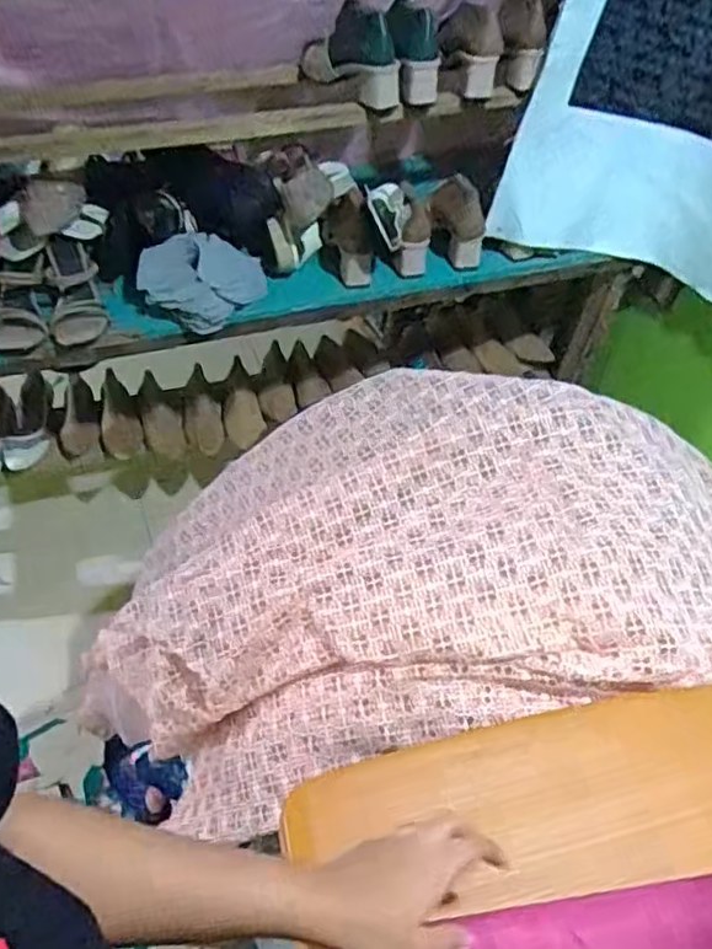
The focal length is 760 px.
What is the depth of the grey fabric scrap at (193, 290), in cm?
123.2
